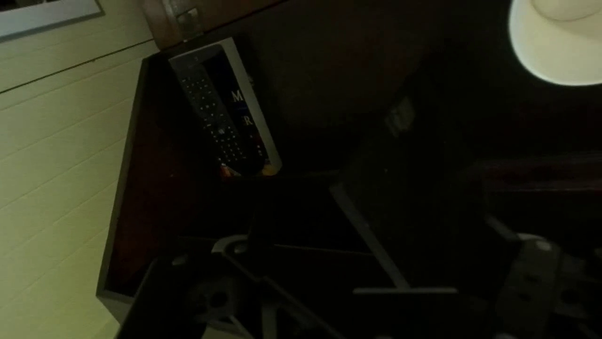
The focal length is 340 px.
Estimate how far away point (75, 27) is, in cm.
83.7
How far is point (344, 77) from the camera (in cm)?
40.6
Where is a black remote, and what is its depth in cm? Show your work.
Location: (214, 108)
Opposite edges: (200, 48), (258, 175)
Apparent span = sqrt((258 - 200)^2 + (175 - 48)^2) = 140 px
Physical span ≈ 18.5 cm
Distance = focal length * physical span / apparent span = 340 * 18.5 / 140 = 44.9 cm
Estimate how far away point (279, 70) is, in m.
0.442
